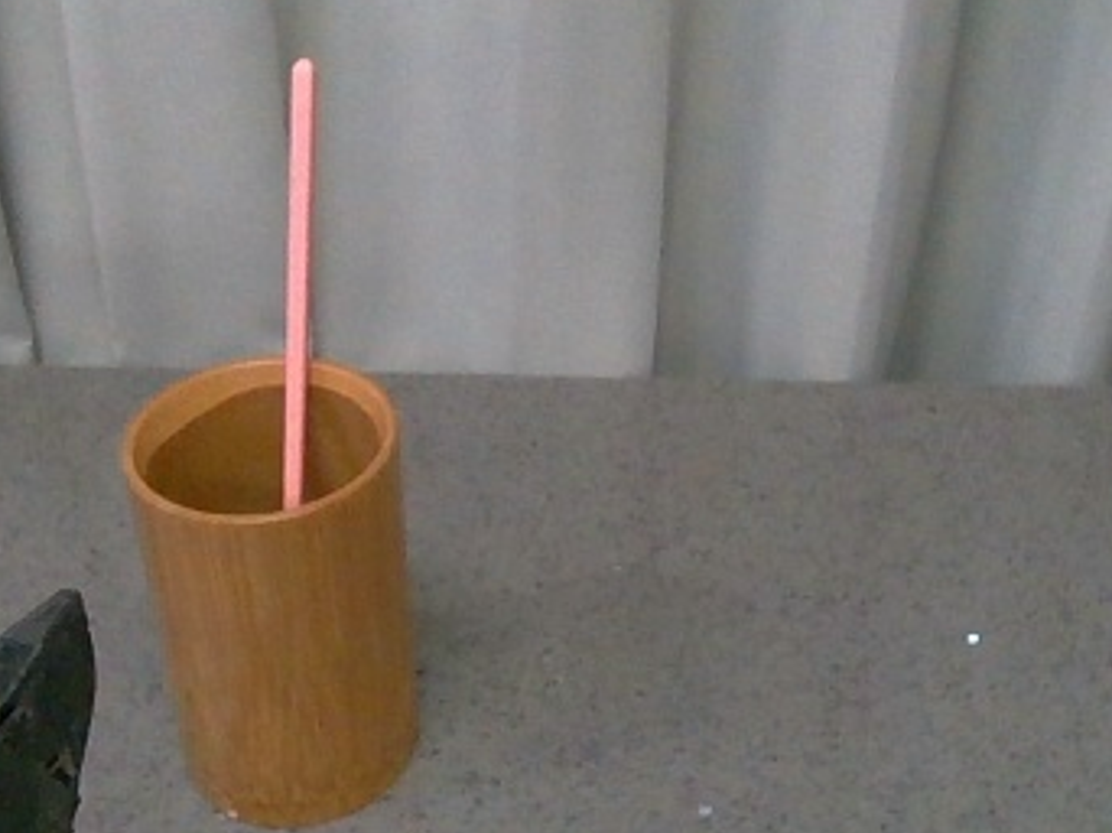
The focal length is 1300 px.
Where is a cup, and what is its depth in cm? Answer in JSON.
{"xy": [284, 603], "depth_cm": 36.7}
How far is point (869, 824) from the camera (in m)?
0.420
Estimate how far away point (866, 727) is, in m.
0.457
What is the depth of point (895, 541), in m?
0.543
